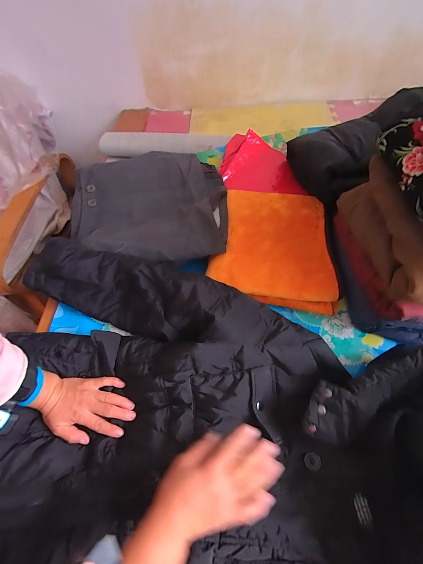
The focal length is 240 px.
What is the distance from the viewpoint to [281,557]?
0.325 m

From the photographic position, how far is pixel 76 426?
42.1cm

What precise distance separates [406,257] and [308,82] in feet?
3.291

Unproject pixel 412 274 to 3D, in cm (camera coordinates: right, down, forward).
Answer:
(29.2, -1.1, 34.8)

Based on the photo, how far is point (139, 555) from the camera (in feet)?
0.819

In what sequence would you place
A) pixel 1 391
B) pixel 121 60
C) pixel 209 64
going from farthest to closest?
pixel 209 64 → pixel 121 60 → pixel 1 391

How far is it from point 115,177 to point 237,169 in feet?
1.203

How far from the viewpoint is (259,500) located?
313mm

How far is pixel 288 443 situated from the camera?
0.395 meters

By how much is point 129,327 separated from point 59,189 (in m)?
1.052

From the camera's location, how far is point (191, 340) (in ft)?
1.449

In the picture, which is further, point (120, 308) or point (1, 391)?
point (120, 308)

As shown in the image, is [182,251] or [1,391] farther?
[182,251]

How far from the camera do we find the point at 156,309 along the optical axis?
1.564 feet

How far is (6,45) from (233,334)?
137.6 centimetres

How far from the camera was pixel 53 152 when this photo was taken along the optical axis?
99.3 centimetres

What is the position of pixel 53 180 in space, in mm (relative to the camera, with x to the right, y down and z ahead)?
(-741, -475, 1124)

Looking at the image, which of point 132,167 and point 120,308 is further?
point 132,167

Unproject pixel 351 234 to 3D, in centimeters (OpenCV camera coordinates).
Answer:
(28.9, -9.9, 49.3)

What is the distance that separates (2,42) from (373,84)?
4.693 ft

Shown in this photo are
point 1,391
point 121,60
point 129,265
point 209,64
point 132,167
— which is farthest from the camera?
point 209,64

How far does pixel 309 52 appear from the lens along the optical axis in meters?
0.843

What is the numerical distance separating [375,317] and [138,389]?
467 millimetres
